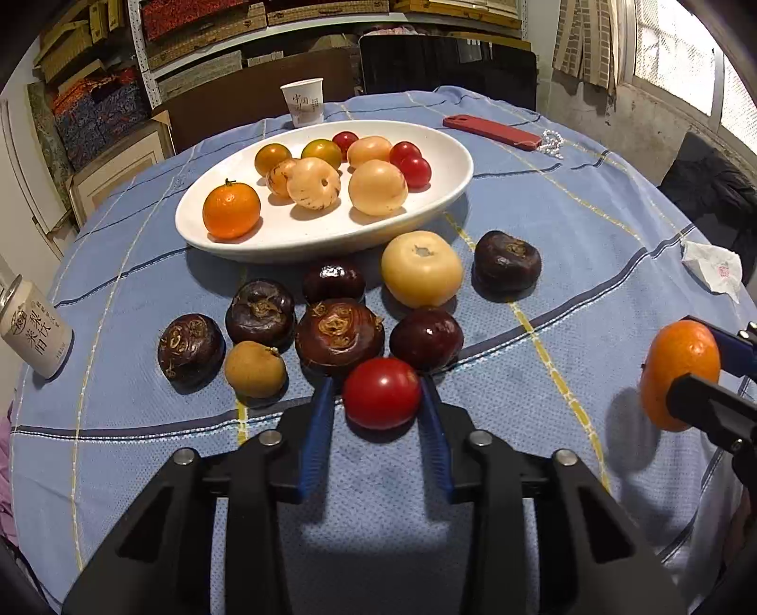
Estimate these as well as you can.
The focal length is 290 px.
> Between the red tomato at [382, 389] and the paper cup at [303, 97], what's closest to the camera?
That's the red tomato.
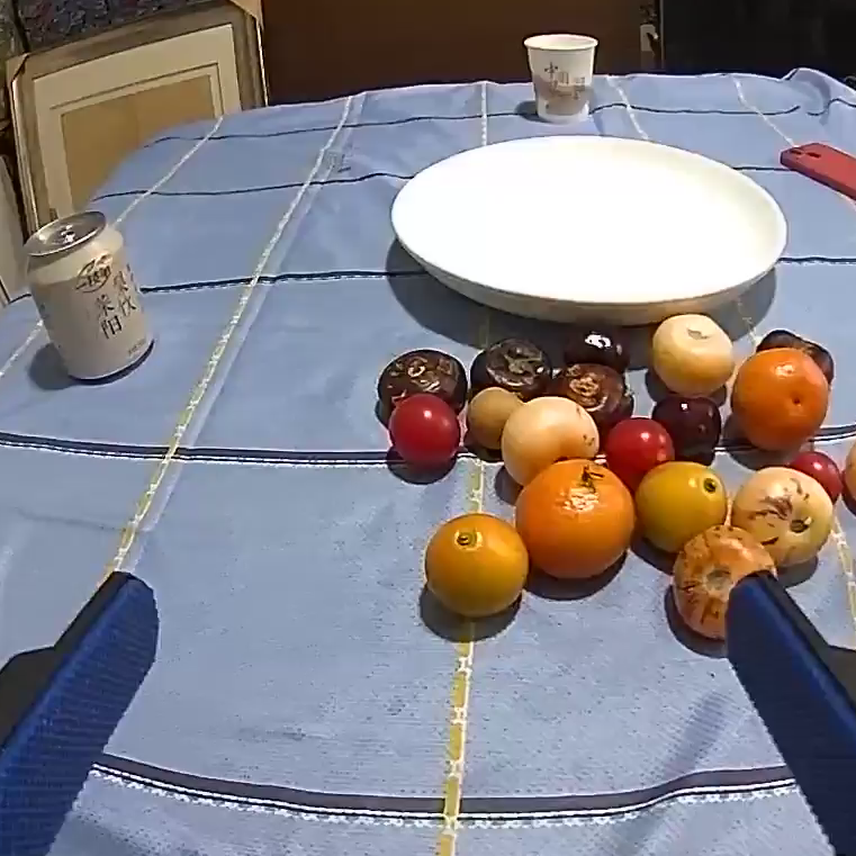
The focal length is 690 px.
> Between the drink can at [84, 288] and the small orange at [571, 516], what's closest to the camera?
That's the small orange.
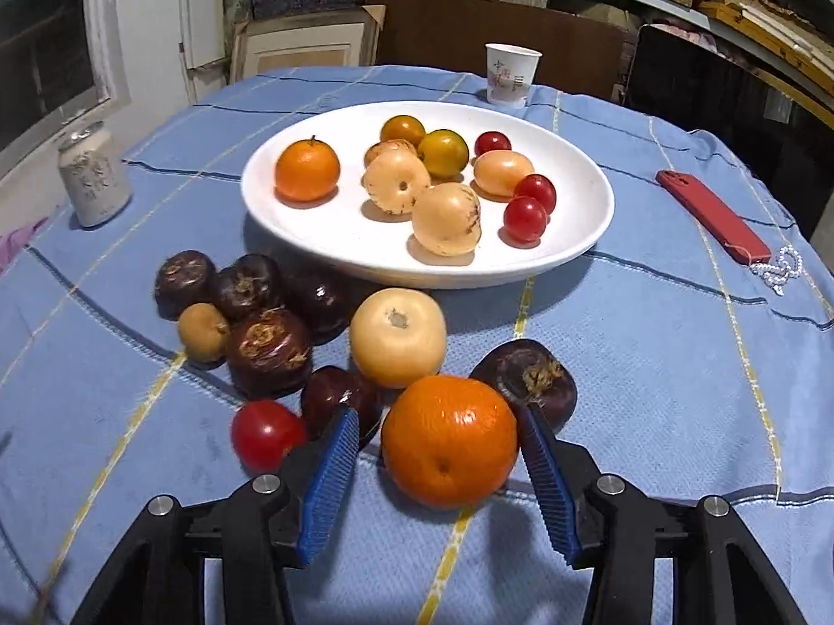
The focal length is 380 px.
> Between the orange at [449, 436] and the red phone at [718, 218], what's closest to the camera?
That's the orange.
